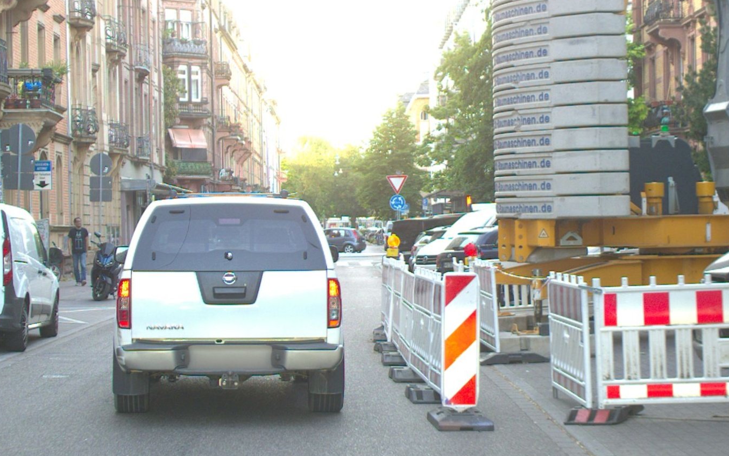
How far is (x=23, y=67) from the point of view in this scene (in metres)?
39.9

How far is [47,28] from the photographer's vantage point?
4847cm

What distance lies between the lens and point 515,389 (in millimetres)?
17757

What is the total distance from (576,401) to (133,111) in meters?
52.7

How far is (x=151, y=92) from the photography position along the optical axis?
236 ft

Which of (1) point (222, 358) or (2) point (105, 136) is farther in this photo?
(2) point (105, 136)

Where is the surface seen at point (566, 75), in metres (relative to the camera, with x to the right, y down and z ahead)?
(2.45, -1.83, 22.48)

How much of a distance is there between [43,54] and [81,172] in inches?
259

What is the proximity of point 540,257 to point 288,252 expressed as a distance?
8404 mm

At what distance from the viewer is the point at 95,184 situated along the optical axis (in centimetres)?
5710

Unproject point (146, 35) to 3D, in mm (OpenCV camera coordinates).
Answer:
(-8494, -7409, 71604)

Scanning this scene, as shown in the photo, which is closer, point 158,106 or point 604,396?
point 604,396

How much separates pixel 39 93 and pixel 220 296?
3060 cm

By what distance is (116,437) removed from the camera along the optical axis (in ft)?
43.7

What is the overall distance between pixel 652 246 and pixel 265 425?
394 inches

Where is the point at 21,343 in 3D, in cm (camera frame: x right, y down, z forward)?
(-413, 139, 2211)

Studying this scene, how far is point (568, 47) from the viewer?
22502 millimetres

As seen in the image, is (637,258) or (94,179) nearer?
(637,258)

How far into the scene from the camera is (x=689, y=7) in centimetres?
6399

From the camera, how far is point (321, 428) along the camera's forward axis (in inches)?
559

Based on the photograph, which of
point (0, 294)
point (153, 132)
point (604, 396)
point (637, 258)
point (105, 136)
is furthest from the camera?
point (153, 132)

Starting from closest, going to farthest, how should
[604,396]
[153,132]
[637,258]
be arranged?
1. [604,396]
2. [637,258]
3. [153,132]

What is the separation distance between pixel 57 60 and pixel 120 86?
462 inches
